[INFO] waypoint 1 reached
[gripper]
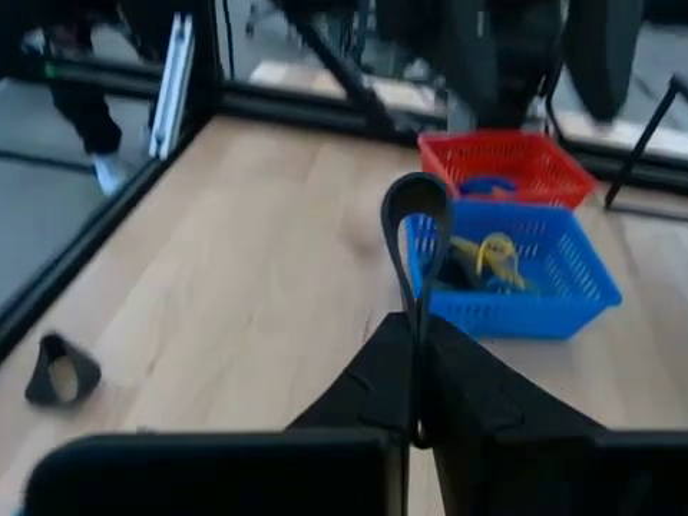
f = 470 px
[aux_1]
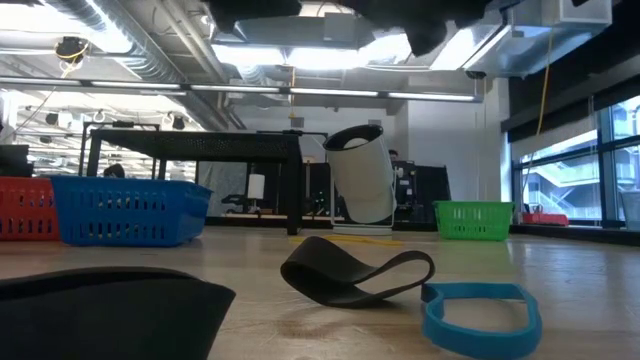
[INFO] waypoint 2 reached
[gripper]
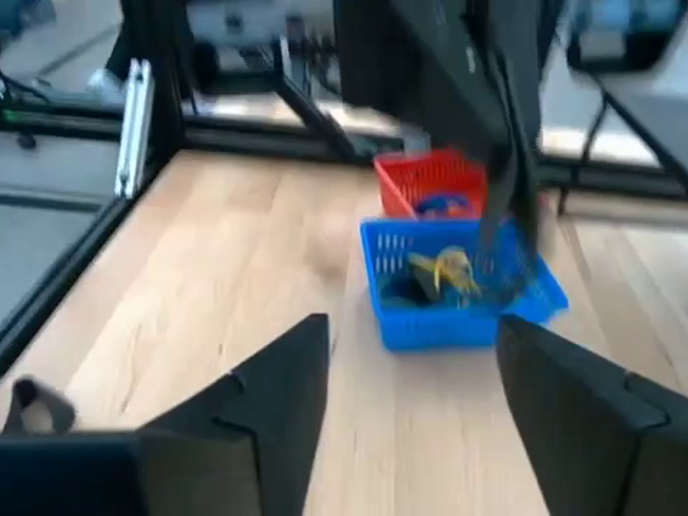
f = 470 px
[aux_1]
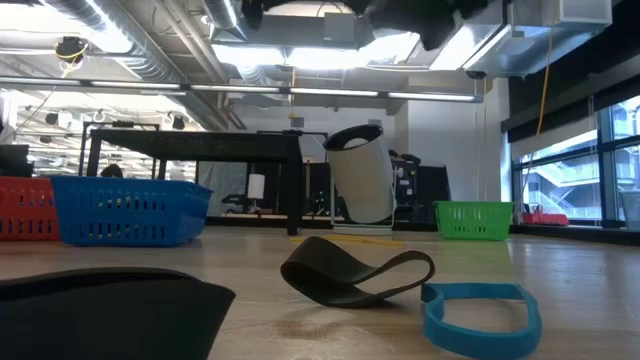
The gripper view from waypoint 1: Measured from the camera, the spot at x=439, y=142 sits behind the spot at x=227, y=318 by 4.8 inches.
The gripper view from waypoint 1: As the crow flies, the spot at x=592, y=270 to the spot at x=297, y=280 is 9.3 inches.
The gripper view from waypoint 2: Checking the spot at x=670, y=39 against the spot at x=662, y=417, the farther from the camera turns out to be the spot at x=670, y=39.
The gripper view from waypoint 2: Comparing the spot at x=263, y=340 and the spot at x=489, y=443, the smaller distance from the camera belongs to the spot at x=489, y=443.
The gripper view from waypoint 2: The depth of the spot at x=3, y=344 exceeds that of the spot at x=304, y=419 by 11.2 inches.
